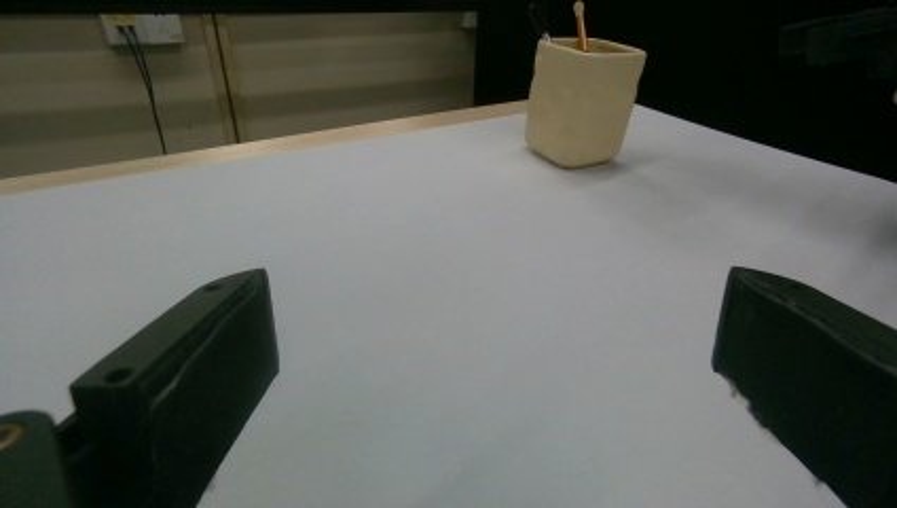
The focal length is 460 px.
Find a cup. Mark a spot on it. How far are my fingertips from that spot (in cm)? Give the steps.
Where the fingertips would meet: at (488, 284), depth ≈ 11.4 cm
Cup: at (584, 89), depth ≈ 41.6 cm
Forward = object depth − fingertip depth = 41.6 − 11.4 = 30.2 cm
Right of the fingertips ≈ 11.4 cm
Down from the fingertips ≈ -15.7 cm
Total distance = √(forward² + right² + down²) = √(30.2² + 11.4² + (-15.7)²) = 35.9 cm
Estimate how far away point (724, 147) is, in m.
0.556
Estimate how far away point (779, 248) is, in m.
0.359
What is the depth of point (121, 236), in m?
0.315
